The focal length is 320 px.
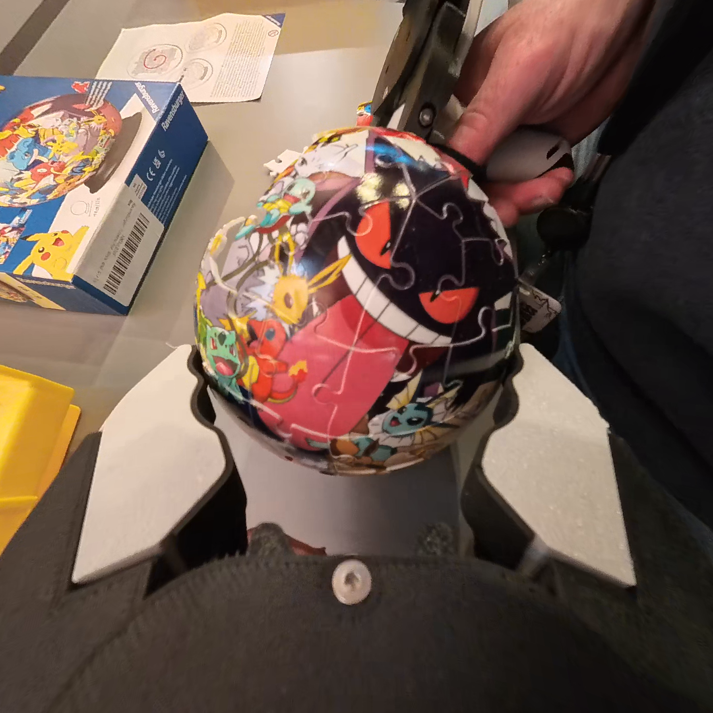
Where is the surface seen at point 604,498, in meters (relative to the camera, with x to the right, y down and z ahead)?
(0.050, 0.029, 0.065)

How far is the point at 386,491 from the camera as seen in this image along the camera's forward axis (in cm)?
18.3

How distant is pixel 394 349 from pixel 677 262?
12.1 cm

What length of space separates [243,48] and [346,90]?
0.147m

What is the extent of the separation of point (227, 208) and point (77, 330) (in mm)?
152

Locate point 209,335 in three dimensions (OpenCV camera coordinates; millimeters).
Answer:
(-43, -6, 94)

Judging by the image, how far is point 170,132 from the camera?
261 mm

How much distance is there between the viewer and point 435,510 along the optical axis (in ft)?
0.580

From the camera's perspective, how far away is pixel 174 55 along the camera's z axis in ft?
1.198

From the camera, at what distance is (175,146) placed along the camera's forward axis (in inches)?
10.55

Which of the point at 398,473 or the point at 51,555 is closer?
the point at 51,555

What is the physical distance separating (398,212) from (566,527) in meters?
0.075

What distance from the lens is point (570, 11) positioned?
0.136 meters

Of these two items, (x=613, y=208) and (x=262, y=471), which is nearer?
(x=613, y=208)

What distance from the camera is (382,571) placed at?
0.050 metres

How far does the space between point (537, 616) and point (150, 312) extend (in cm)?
28.0

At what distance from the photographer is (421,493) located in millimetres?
180

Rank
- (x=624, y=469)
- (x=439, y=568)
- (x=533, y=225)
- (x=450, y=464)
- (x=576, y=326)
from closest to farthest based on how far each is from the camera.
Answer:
1. (x=439, y=568)
2. (x=624, y=469)
3. (x=450, y=464)
4. (x=576, y=326)
5. (x=533, y=225)

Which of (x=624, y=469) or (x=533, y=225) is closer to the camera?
(x=624, y=469)

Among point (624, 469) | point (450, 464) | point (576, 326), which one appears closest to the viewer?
point (624, 469)

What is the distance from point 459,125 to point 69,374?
29.8 centimetres

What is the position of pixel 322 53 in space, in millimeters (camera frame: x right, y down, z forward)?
(-36, -314, 336)

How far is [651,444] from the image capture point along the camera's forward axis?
17.2 centimetres
